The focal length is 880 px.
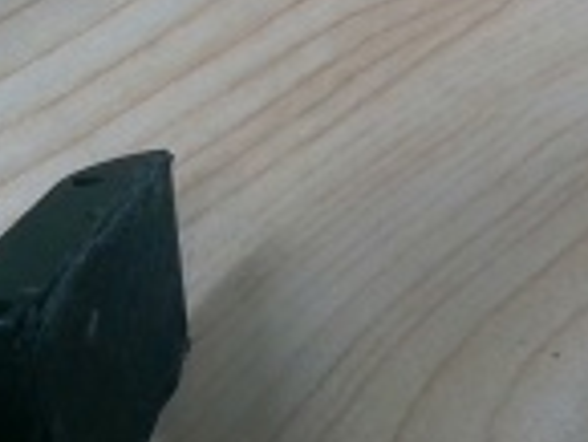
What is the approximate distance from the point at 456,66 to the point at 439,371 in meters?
0.04

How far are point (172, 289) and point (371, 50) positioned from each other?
49 mm

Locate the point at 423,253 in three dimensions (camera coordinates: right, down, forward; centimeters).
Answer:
(1.7, 0.4, 11.0)

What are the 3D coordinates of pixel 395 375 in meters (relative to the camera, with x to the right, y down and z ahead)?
(0.012, 0.018, 0.104)

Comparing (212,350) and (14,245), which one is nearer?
(14,245)

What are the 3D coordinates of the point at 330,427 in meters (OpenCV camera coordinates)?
(0.004, 0.024, 0.102)

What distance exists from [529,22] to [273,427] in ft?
0.22

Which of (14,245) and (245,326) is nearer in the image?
(14,245)

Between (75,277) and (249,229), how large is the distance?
4.3 centimetres

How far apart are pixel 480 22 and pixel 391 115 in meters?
0.02

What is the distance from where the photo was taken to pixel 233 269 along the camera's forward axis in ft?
0.37

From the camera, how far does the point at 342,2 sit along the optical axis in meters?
0.13

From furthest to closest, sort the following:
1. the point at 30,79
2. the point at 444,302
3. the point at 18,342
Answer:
the point at 30,79 > the point at 444,302 > the point at 18,342

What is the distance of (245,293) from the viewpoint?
0.364 feet

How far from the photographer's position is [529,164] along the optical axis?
11.4 centimetres

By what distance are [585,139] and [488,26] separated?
2.3 centimetres

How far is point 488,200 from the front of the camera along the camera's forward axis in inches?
4.44

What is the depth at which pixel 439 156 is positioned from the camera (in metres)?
0.12

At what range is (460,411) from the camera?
0.10m

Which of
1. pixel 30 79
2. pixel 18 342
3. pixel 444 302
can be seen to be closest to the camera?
pixel 18 342

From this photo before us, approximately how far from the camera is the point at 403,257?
11.1 cm

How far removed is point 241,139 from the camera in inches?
4.76

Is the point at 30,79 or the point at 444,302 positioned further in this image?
the point at 30,79
